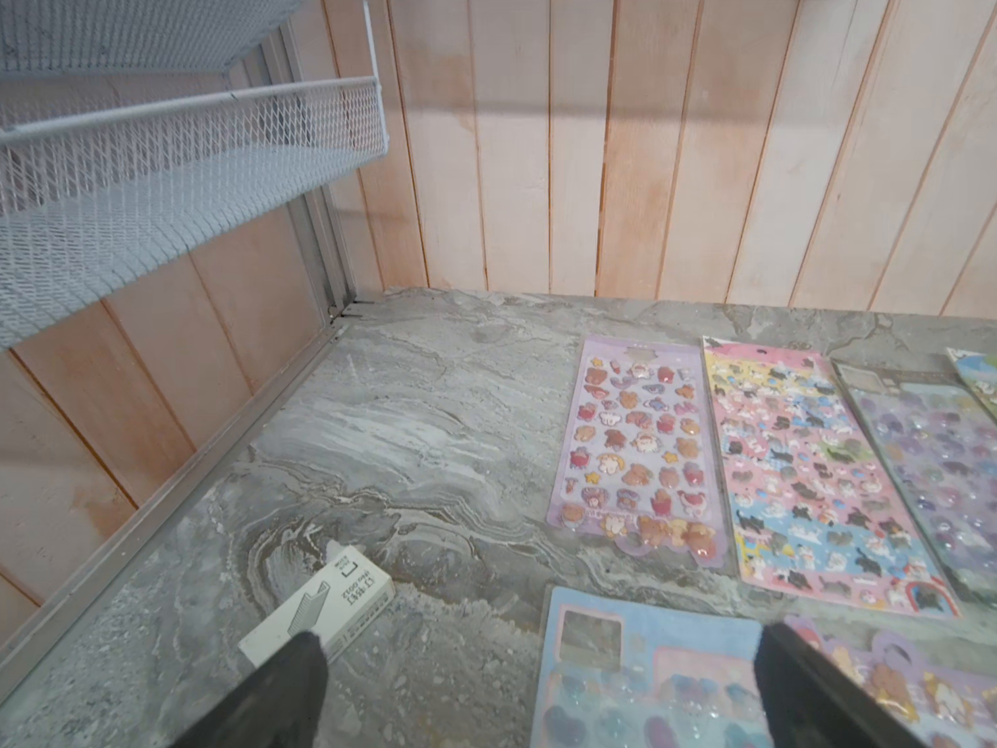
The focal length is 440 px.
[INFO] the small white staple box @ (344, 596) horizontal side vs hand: Left.
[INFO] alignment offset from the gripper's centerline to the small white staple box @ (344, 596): Left by 8.8 cm, down by 7.5 cm.
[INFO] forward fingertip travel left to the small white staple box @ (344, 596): 7.6 cm.
